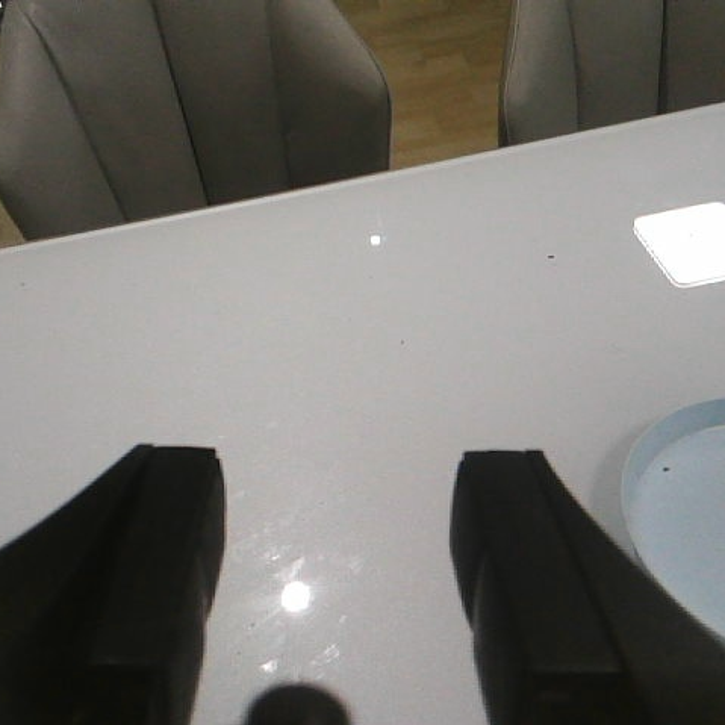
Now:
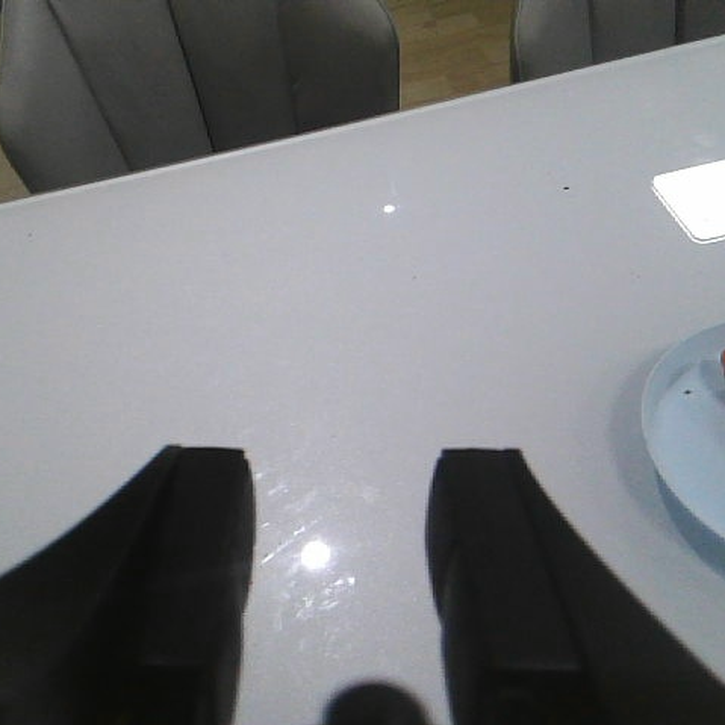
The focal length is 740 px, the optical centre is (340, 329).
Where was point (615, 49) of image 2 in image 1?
[599, 112]
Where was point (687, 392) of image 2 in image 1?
[666, 470]
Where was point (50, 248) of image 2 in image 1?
[42, 298]
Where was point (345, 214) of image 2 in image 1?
[336, 273]
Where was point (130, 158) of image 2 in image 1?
[123, 201]
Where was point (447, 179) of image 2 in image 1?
[435, 241]
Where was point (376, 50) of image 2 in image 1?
[367, 106]
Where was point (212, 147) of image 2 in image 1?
[204, 191]
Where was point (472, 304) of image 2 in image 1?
[458, 371]
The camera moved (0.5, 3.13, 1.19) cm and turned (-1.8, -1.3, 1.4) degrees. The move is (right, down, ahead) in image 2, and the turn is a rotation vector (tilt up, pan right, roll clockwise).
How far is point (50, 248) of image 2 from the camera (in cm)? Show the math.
In image 1: (42, 298)
Lens distortion: small
Without the rotation = (42, 298) rotated by (1.8, 1.3, -1.4) degrees = (60, 282)
Shift in y = 282 − 248 = 34 px
Pixels from centre = 282 − 329 = -47 px
Depth = (focal length × move down − pixels from centre × move ahead) ÷ shift = (740 × 3.13 − (-47) × 1.19) ÷ 34 = (2316.2 − (-55.93)) ÷ 34 = 2372.13 ÷ 34 = 69.8 cm
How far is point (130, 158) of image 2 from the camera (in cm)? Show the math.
In image 1: (123, 201)
Lens distortion: small
Without the rotation = (123, 201) rotated by (1.8, 1.3, -1.4) degrees = (137, 183)
Shift in y = 183 − 158 = 25 px
Pixels from centre = 183 − 329 = -146 px
Depth = (focal length × move down − pixels from centre × move ahead) ÷ shift = (740 × 3.13 − (-146) × 1.19) ÷ 25 = (2316.2 − (-173.74)) ÷ 25 = 2489.94 ÷ 25 = 99.6 cm
